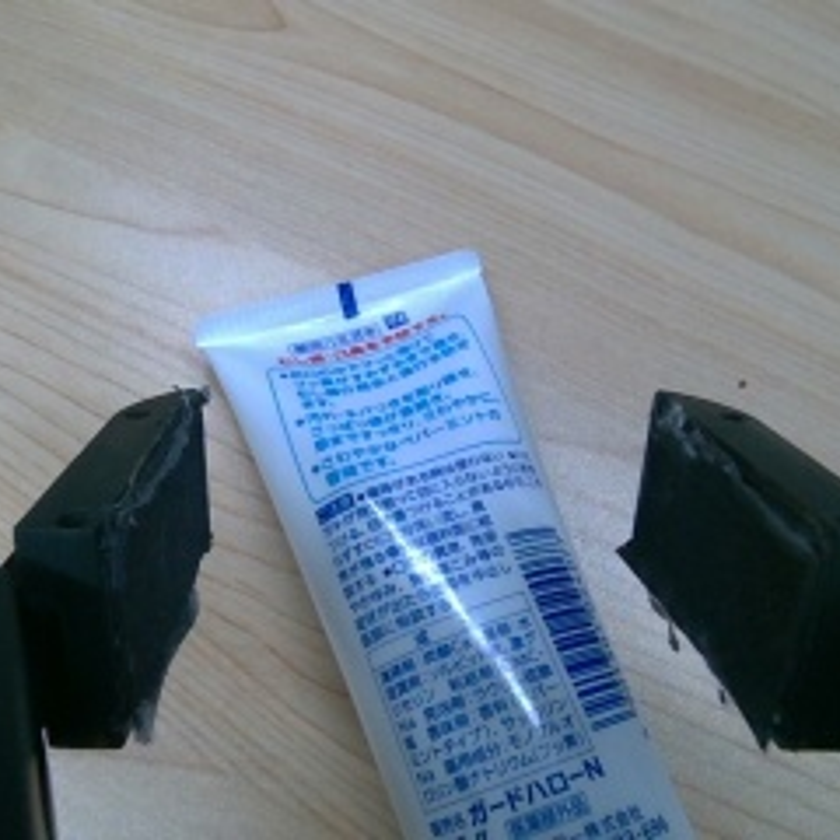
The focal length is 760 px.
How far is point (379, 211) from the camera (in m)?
0.176
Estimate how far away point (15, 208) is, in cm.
17.5
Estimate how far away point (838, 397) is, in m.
0.162
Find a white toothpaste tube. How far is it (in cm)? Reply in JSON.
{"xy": [362, 369], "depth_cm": 14.8}
